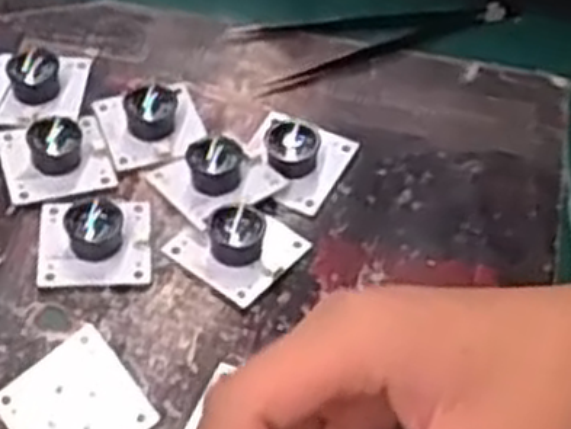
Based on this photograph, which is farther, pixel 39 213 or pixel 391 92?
pixel 391 92

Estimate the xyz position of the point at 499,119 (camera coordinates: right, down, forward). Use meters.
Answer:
(0.092, -0.040, 0.493)

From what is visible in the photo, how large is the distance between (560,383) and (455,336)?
0.101 feet

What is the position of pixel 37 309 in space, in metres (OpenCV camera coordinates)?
(-0.094, 0.036, 0.415)

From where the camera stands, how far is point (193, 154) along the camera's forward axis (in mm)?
445

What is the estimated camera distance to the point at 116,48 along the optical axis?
1.660ft

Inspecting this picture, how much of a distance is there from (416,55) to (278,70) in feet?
0.211

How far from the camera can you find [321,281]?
0.433m

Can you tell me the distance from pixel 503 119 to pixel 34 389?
0.240 m

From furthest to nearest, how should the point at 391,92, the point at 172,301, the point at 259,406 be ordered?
the point at 391,92 → the point at 172,301 → the point at 259,406

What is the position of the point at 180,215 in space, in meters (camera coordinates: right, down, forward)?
(-0.042, 0.001, 0.442)

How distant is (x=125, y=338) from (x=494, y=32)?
0.780 ft

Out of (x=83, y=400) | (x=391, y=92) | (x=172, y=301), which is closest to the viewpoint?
(x=83, y=400)

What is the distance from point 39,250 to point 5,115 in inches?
2.80

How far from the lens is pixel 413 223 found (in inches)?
17.89

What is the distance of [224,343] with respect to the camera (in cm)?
41.0

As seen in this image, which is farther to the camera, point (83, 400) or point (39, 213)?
point (39, 213)

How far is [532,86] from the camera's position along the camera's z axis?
511 mm

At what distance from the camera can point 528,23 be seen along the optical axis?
0.534 m

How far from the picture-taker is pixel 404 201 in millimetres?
464

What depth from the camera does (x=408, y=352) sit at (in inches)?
11.80

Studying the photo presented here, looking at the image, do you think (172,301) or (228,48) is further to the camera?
(228,48)

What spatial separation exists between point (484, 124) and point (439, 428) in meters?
0.220
